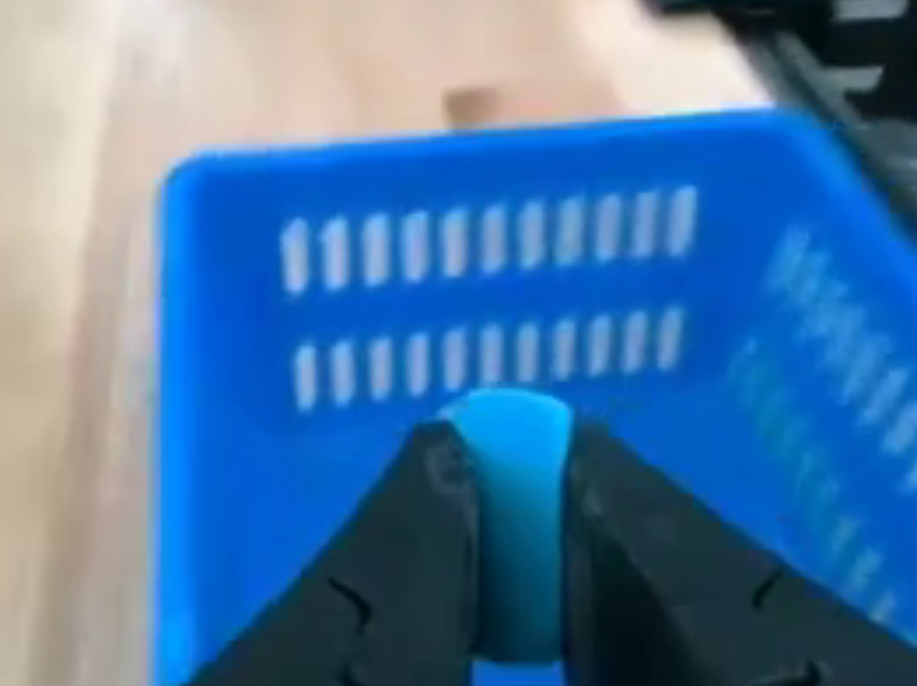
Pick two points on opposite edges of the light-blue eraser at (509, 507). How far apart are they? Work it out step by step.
Physical size ≈ 2.5 cm
Opposite edges: (509, 390), (509, 663)
Apparent size = 663 - 390 = 273 px
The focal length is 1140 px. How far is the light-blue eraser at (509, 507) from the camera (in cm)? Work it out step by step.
Distance = focal length * physical size / apparent size = 1140 * 2.5 / 273 = 10.4 cm
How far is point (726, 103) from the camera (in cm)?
30.8
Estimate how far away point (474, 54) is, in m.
0.331
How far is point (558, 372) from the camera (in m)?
0.214
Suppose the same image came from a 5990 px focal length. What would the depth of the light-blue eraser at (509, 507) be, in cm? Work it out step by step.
Distance = focal length * physical size / apparent size = 5990 * 2.5 / 273 = 54.9 cm
